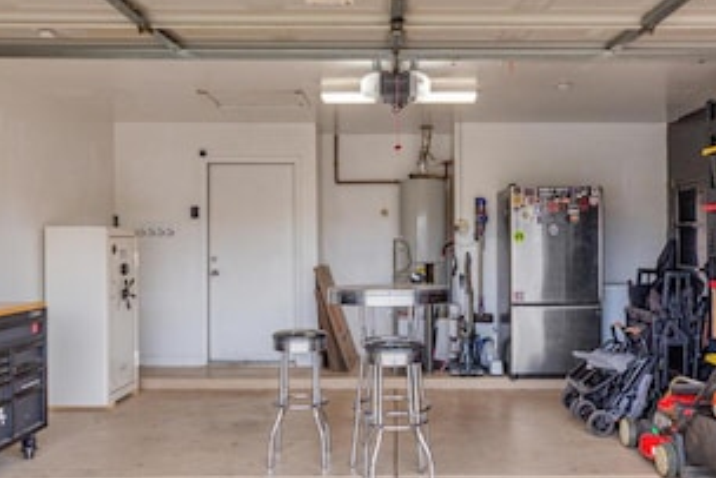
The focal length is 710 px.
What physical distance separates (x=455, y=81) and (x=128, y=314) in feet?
11.1

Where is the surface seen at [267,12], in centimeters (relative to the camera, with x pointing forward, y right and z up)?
(339, -42, 107)

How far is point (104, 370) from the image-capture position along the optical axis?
5.64 metres

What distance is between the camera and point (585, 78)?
17.0 ft

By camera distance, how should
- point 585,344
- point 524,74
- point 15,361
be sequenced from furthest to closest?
point 585,344 → point 524,74 → point 15,361

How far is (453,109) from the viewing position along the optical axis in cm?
657

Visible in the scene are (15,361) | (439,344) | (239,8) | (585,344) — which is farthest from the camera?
(439,344)

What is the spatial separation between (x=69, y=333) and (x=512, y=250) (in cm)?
386

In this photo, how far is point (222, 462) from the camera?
4.23 metres

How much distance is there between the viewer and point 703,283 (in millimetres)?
5365

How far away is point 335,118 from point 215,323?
2.56 m

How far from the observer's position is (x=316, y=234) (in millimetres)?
7669

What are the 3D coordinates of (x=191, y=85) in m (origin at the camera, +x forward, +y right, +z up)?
(5.75, -1.32, 1.22)

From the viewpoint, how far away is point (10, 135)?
5.39 meters

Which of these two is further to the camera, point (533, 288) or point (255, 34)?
point (533, 288)

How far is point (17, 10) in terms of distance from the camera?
3.42 m

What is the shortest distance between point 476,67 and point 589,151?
2.84 meters

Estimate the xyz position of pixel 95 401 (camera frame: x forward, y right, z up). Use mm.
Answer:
(5632, -2048, -1277)

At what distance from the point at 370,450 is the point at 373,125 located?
13.9 ft

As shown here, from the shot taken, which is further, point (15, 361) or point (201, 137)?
point (201, 137)

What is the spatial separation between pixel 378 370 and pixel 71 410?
3042mm

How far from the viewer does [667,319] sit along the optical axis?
16.4 feet

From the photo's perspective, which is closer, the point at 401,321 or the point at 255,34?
the point at 255,34
